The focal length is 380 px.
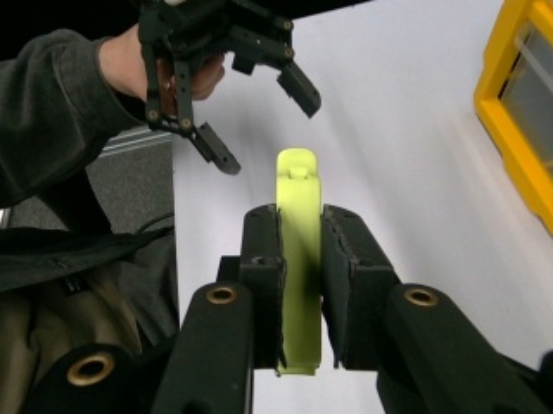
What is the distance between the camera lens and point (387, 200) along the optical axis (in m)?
0.349

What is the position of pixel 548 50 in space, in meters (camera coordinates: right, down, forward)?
(0.192, -0.111, 0.272)

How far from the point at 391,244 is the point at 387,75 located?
206 mm

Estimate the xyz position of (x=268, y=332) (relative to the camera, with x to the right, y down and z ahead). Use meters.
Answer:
(-0.002, 0.025, 0.075)

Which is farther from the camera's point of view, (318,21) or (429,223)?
(318,21)

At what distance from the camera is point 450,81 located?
0.408m

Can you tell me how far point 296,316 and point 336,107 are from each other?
35.4cm

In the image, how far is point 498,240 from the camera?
31.7 cm

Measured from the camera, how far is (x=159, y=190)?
1219mm

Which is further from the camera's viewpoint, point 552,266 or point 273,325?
point 552,266

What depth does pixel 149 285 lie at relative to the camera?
0.448 metres

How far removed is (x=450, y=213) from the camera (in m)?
0.335

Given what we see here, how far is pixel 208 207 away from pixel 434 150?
22.8 centimetres

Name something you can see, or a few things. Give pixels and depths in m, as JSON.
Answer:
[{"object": "yellow-green clip", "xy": [298, 259], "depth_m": 0.094}]

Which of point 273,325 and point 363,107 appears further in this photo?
point 363,107

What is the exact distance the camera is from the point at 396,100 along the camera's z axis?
40.6 centimetres

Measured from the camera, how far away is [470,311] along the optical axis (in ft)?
0.962

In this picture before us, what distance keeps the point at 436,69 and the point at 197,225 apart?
0.309 m
